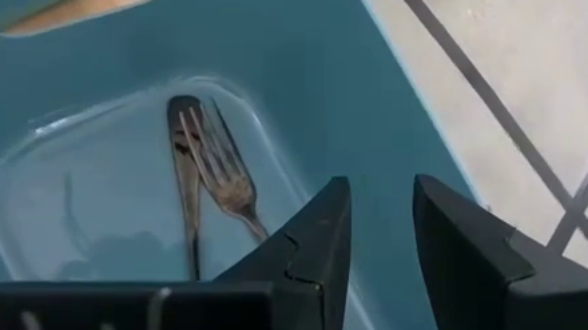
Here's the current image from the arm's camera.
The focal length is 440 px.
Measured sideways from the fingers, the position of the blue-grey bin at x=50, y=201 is 6.2 in to the left.
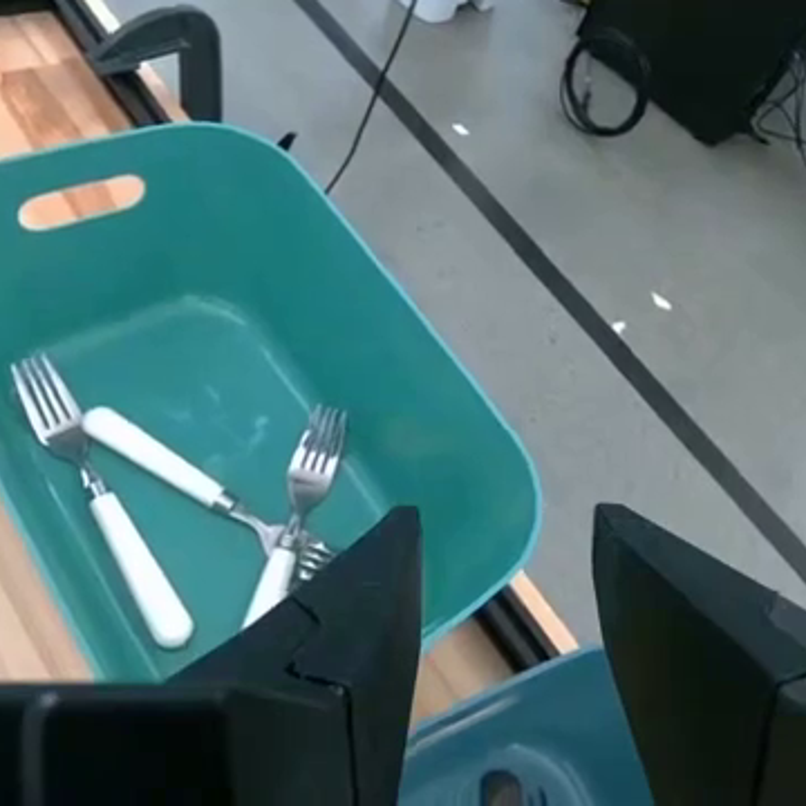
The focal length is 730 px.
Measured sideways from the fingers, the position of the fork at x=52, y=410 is 8.6 in to the left.
